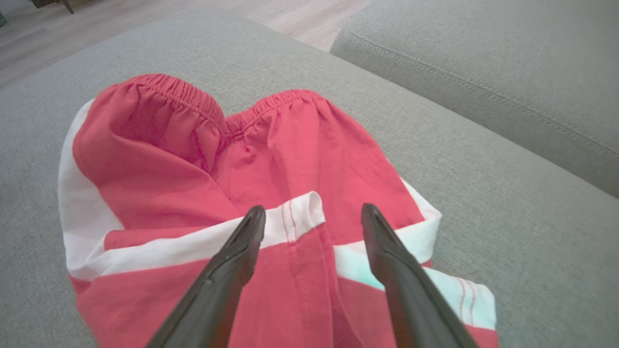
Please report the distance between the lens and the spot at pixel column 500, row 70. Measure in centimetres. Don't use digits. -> Thirty-three centimetres.
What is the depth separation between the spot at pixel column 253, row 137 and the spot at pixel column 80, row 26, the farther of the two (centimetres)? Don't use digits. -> One hundred fourteen centimetres.
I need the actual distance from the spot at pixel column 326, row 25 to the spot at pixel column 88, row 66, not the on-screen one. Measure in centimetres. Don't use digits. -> One hundred thirteen centimetres.
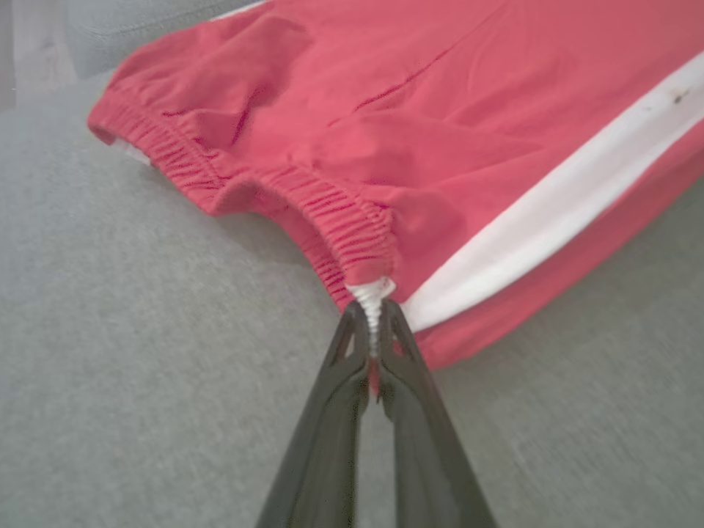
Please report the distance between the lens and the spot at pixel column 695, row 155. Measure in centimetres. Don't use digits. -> Thirteen centimetres.
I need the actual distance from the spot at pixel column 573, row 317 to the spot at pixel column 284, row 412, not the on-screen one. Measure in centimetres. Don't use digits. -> Eleven centimetres.
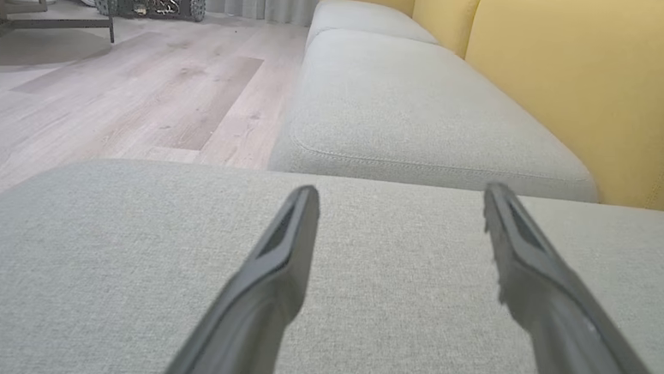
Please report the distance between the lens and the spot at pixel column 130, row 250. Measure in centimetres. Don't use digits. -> Thirty-five centimetres.
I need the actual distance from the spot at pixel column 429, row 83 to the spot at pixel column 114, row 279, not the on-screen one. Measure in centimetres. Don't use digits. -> Seventy-nine centimetres.
